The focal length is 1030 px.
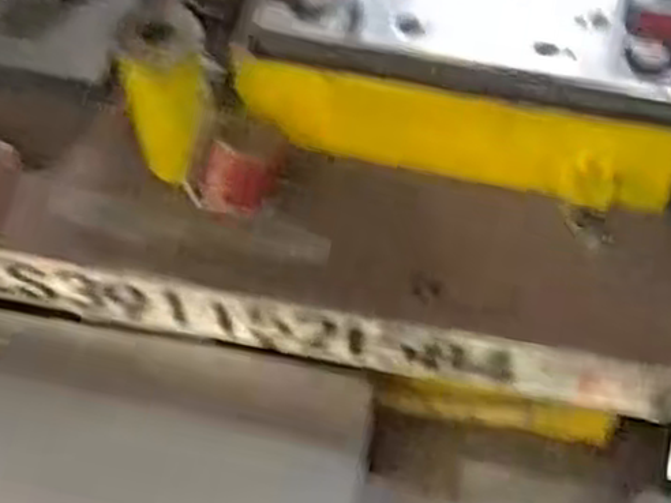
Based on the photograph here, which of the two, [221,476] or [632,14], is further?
[221,476]

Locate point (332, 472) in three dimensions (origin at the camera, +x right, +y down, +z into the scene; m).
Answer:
(0.000, 0.131, 0.631)

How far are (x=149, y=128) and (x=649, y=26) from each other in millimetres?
258

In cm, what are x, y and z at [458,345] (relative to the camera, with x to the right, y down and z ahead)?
(6.4, 4.8, 53.1)

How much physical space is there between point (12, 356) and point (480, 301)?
0.24 meters

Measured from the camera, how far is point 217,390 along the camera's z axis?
620mm

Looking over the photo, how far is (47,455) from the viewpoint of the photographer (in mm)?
589

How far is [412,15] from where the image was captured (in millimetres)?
520

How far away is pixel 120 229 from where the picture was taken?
1.829 feet

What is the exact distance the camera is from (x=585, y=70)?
0.50 meters

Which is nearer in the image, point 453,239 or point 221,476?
point 453,239

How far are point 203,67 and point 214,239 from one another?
90 mm

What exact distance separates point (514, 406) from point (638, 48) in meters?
0.22

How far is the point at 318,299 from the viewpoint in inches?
21.45

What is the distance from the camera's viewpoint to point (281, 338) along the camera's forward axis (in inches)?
21.82

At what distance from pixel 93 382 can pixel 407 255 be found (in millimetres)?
190

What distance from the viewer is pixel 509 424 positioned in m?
0.59

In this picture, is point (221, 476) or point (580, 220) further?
point (221, 476)

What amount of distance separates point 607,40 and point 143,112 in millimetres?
236

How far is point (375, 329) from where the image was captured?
53.6 cm

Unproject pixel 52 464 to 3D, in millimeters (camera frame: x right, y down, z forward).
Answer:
(-150, 113, 592)
